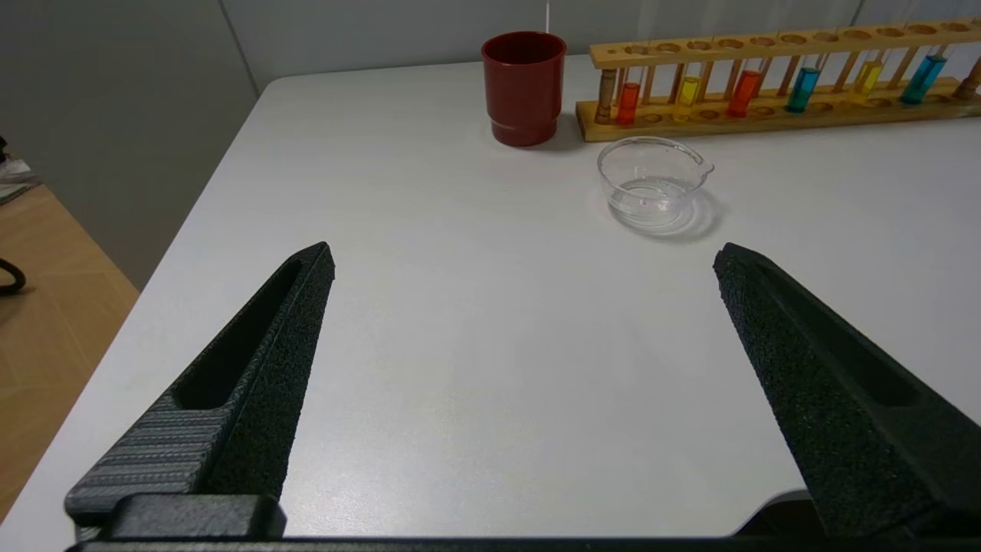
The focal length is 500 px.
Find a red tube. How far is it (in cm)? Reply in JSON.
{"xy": [628, 104], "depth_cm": 49.6}
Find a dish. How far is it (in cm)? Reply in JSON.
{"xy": [652, 181], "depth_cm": 45.3}
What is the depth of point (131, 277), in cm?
100.1
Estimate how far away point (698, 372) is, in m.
0.32
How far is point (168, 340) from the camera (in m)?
0.36
